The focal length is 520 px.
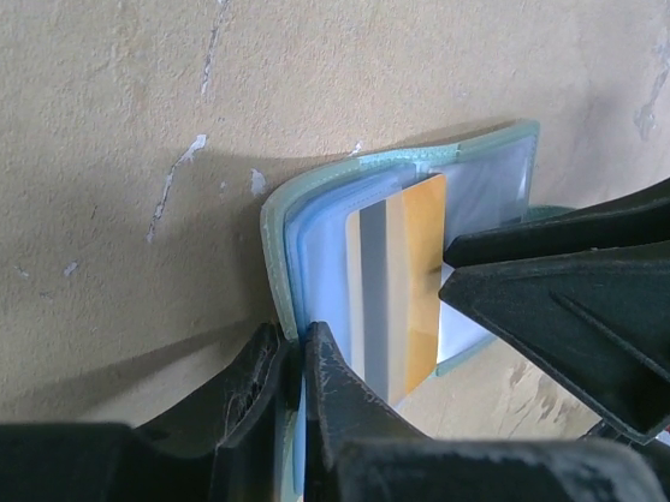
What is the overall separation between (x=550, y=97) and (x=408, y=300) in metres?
0.121

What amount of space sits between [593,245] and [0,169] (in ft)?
0.604

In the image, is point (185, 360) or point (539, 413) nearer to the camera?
point (185, 360)

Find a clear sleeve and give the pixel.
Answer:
(486, 195)

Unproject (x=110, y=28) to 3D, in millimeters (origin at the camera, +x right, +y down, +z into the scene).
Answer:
(-49, -48, 110)

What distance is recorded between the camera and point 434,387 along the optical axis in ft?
0.792

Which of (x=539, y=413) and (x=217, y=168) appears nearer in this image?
(x=217, y=168)

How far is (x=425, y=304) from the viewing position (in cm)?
19.8

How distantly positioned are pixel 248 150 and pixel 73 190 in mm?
46

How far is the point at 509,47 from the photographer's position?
20.2 cm

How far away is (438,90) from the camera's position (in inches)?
7.22

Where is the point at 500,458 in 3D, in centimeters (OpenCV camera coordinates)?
(1.0, 1.3, 3.2)

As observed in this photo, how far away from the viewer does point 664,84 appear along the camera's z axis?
1.025ft

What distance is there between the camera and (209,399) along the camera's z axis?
87 mm

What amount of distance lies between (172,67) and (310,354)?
74 mm

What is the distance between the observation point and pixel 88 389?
0.130 m

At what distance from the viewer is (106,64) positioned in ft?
0.365

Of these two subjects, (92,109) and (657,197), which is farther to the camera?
(657,197)
